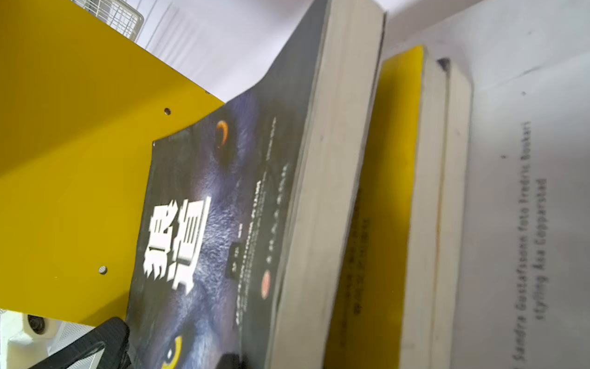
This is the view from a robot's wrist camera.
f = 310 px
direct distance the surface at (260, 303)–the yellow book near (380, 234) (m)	0.044
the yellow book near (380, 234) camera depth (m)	0.099
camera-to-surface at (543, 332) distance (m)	0.087
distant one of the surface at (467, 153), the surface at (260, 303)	surface at (467, 153)
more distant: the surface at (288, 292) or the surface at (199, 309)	surface at (199, 309)
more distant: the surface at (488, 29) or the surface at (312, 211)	surface at (488, 29)
